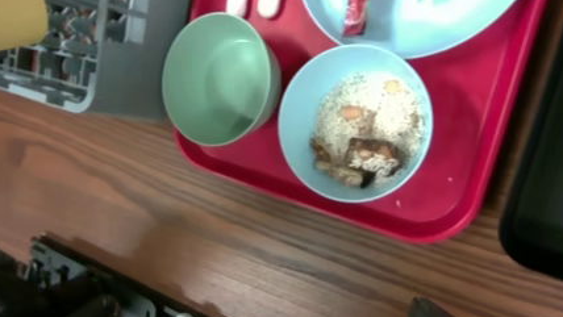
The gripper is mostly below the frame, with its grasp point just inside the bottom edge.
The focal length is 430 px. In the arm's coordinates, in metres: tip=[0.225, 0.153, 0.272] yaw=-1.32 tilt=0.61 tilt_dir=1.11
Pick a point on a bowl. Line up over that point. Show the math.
Bowl: pixel (346, 61)
Going straight down, the gripper lands at: (428, 190)
Offset right in the picture: about -0.061 m
Offset up in the picture: about 0.103 m
Picture right, in the arm's axes = (cos(yaw), sin(yaw)) = (cos(-1.32), sin(-1.32)) = (0.248, -0.969)
Picture up, in the arm's axes = (-sin(yaw), cos(yaw)) = (0.969, 0.248)
Move = offset right * picture right + offset up * picture up = -0.061 * (0.248, -0.969) + 0.103 * (0.969, 0.248) = (0.085, 0.085) m
New position = tip + move = (0.225, 0.153) + (0.085, 0.085) = (0.310, 0.238) m
Distance to move = sqrt(0.085^2 + 0.085^2) = 0.120 m
Already lined up (within 0.02 m)? 0.120 >= 0.02, so no
